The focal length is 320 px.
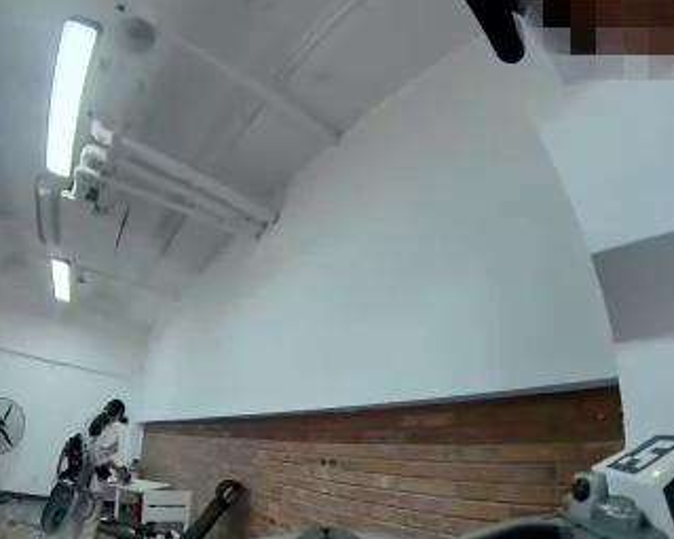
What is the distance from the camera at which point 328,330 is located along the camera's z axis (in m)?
1.388

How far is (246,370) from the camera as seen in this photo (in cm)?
182.3

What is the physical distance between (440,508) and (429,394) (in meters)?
0.394

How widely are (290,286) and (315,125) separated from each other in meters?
0.993

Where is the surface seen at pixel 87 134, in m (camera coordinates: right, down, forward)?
(-1.543, -0.975, 1.776)

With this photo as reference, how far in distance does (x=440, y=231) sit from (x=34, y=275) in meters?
5.821

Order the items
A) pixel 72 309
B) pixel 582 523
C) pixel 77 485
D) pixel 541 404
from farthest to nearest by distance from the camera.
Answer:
pixel 72 309
pixel 77 485
pixel 541 404
pixel 582 523

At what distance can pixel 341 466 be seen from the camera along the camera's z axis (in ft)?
3.853

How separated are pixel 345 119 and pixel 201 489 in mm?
2882

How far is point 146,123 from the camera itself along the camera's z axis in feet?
6.898

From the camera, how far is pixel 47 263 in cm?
375.6

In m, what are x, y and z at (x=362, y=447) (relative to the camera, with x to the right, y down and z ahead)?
(0.112, 0.707, 1.148)

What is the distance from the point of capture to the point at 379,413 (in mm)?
1165

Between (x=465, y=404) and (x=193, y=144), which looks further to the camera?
(x=193, y=144)

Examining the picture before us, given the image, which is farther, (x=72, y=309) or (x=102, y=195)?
(x=72, y=309)

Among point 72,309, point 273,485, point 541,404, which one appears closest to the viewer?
point 541,404

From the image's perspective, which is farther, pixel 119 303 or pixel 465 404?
pixel 119 303

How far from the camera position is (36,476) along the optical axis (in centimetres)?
280.5

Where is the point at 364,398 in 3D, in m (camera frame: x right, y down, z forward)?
(0.103, 0.455, 1.074)

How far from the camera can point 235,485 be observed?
1573mm

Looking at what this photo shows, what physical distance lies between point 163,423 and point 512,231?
4.055 meters

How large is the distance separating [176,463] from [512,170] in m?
3.546

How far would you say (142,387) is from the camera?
4.173 m
